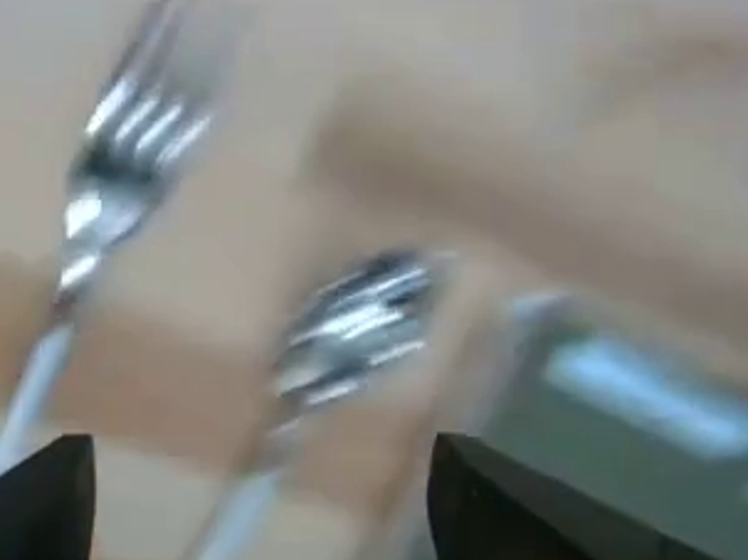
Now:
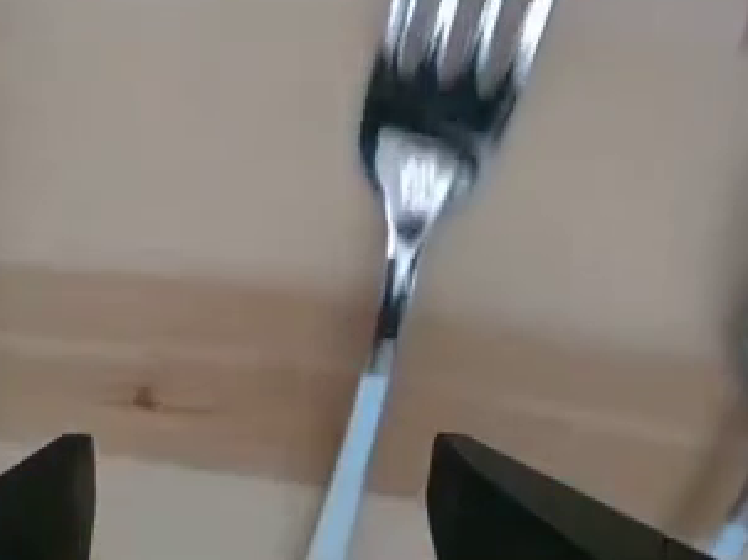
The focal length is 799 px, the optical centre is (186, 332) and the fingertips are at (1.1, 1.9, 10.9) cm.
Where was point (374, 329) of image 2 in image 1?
[53, 304]
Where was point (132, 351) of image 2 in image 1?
out of view
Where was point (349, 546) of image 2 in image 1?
[13, 458]
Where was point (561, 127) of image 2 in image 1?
[196, 201]
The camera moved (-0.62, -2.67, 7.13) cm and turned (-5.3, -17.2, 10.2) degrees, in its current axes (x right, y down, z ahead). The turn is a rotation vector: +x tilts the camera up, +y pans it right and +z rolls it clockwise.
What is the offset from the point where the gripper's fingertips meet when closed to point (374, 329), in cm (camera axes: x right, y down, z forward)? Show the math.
In image 1: (53, 304)
Lens distortion: small
Corrected for the turn = (53, 304) rotated by (5.3, 17.2, -10.2) degrees = (284, 232)
Disparity in y = 232 − 329 = -97 px
Pixels from centre = 232 − 332 = -100 px
Depth = (focal length × move down − pixels from centre × move ahead) ÷ disparity = (799 × (-2.67) − (-100) × 7.13) ÷ (-97) = (-2133.33 − (-713)) ÷ (-97) = -1420.33 ÷ (-97) = 14.6 cm
Right of the camera = (x − centre x) × depth ÷ focal length = (374 − 186) × 14.6 ÷ 799 = 3.4 cm
Down from the camera = (y − centre y) × depth ÷ focal length = (329 − 332) × 14.6 ÷ 799 = -0.1 cm
From the fingertips = (right, down, depth) − fingertips = (3.4, -0.1, 14.6) − (1.1, 1.9, 10.9) = (2.3, -2.0, 3.7) cm
Between the fingers? no
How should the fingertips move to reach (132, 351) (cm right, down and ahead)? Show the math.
In image 1: out of view, so can't triangulate
Estimated depth ≈ 15.2 cm
Right of the camera = (x − centre x) × depth ÷ focal length = (132 − 186) × 15.2 ÷ 799 = -1.0 cm
Down from the camera = (y − centre y) × depth ÷ focal length = (351 − 332) × 15.2 ÷ 799 = 0.4 cm
From the fingertips = (right, down, depth) − fingertips = (-1.0, 0.4, 15.2) − (1.1, 1.9, 10.9) = (-2.1, -1.5, 4.3) cm
Between the fingers? no
